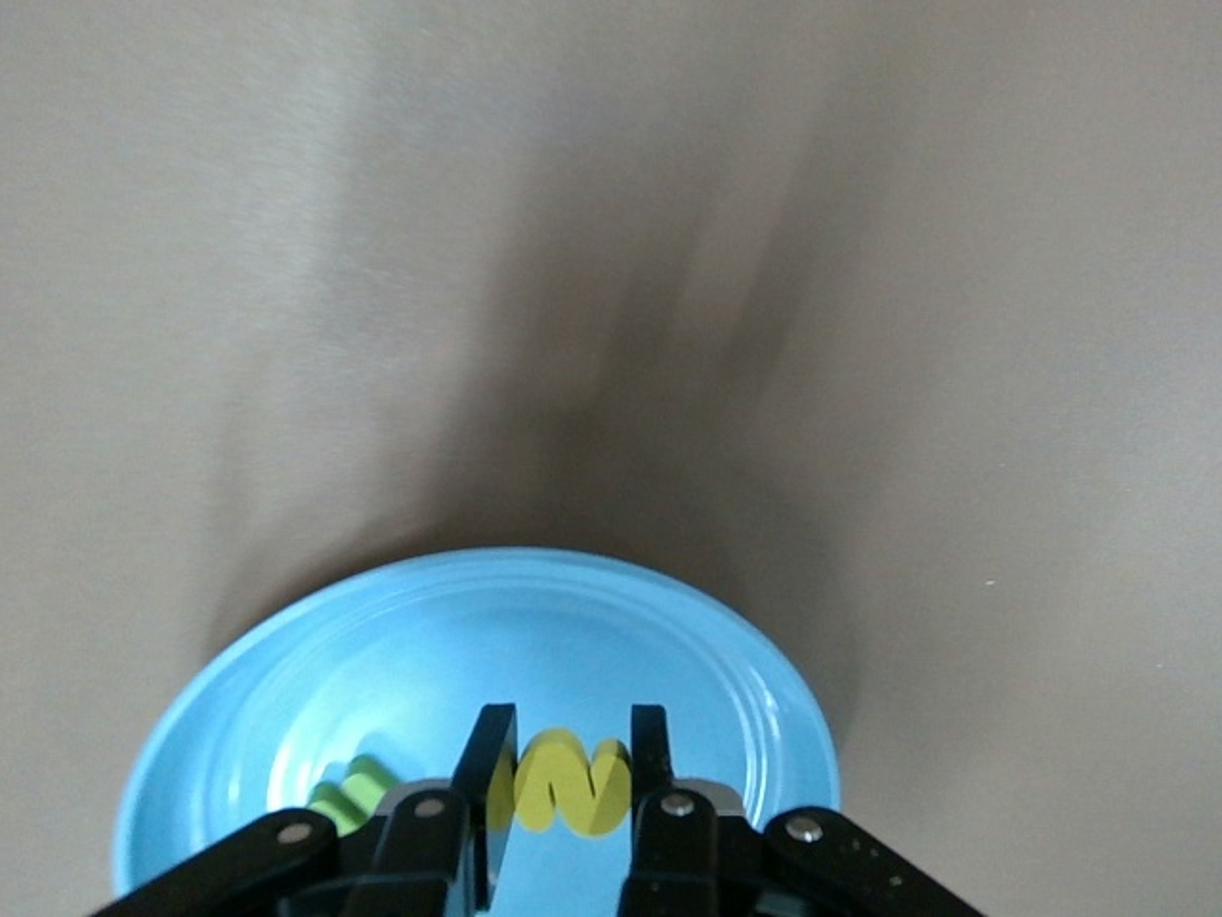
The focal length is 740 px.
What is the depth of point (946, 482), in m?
0.216
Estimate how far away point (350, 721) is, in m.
0.204
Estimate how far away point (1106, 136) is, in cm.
19.0
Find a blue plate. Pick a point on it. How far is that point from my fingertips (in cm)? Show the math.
Where the fingertips would meet: pixel (570, 746), depth ≈ 16.4 cm
Blue plate: pixel (384, 663), depth ≈ 19.9 cm
Forward = object depth - fingertip depth = 19.9 - 16.4 = 3.5 cm
Right of the fingertips ≈ -5.2 cm
Down from the fingertips ≈ -0.9 cm
Straight-line distance = √(forward² + right² + down²) = √(3.5² + (-5.2)² + (-0.9)²) = 6.3 cm
